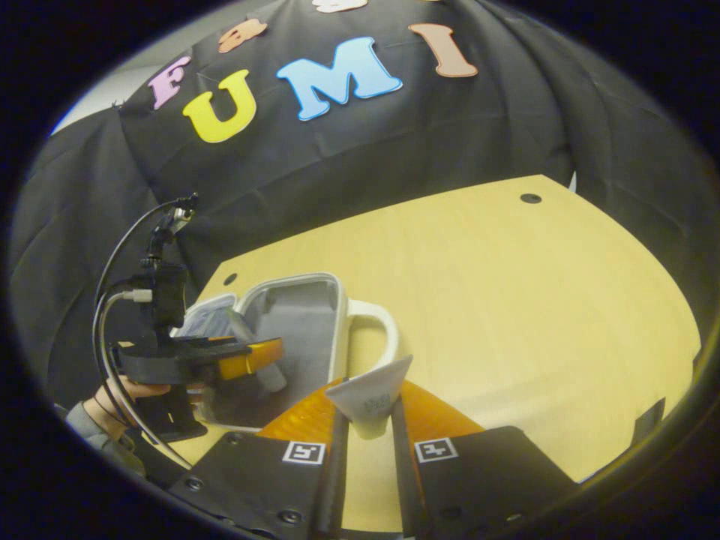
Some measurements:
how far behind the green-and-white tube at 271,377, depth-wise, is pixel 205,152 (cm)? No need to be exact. 38
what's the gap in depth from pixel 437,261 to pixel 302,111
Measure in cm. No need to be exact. 16
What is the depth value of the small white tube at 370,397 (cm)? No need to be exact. 10
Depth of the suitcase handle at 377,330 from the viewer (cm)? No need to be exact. 34
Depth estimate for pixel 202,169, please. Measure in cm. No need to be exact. 69
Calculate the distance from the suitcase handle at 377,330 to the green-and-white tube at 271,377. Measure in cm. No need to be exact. 17
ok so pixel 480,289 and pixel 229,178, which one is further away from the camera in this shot pixel 229,178
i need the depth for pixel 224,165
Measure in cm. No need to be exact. 68
